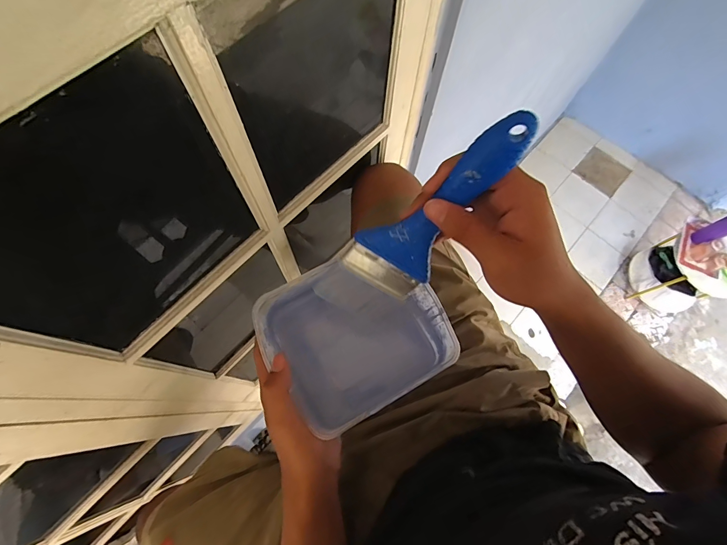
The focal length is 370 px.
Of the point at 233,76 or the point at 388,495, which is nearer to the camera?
the point at 388,495

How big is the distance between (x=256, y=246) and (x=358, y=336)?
0.215m

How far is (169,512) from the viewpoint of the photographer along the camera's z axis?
1.927ft

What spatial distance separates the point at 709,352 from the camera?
2.141 m

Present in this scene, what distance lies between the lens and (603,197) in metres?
2.450

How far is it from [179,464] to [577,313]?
3.677 ft

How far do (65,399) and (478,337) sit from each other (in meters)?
0.486

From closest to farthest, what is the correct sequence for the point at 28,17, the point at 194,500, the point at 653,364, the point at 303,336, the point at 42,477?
the point at 28,17, the point at 653,364, the point at 303,336, the point at 194,500, the point at 42,477

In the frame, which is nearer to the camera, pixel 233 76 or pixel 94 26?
pixel 94 26

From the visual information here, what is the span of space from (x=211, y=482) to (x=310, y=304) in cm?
38.7

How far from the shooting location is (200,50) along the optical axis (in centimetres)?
26.3

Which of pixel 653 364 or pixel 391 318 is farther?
pixel 391 318

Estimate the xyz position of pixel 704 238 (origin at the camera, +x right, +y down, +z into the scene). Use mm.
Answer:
(1678, -170, 1817)

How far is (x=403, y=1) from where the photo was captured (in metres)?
0.406

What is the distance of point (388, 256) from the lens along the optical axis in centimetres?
30.2

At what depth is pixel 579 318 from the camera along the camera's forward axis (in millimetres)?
274

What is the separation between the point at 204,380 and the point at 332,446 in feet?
1.523

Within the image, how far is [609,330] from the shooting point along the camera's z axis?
28.6 cm

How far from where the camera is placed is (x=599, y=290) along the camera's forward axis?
244.1cm

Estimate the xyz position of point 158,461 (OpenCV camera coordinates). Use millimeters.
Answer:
(-965, 890, 1731)

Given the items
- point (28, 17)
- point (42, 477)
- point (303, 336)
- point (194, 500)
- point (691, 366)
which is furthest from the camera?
point (691, 366)

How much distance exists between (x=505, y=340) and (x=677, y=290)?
2.243 meters

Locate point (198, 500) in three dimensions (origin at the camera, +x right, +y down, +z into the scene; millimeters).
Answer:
(-254, 351, 567)
